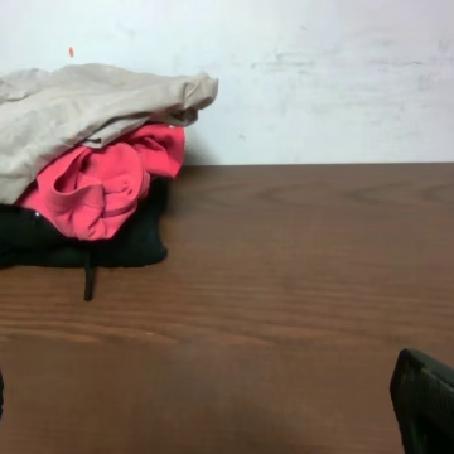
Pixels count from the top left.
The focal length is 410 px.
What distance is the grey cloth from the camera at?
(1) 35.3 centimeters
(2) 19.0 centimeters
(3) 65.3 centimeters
1
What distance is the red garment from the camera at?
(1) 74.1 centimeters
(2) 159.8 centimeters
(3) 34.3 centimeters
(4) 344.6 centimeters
3
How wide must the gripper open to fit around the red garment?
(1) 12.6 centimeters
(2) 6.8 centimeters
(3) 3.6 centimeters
2
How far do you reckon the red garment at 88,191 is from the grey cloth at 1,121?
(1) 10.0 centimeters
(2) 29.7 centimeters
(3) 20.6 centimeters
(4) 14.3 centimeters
1
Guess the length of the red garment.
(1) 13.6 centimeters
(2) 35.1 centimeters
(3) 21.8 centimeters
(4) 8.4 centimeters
1
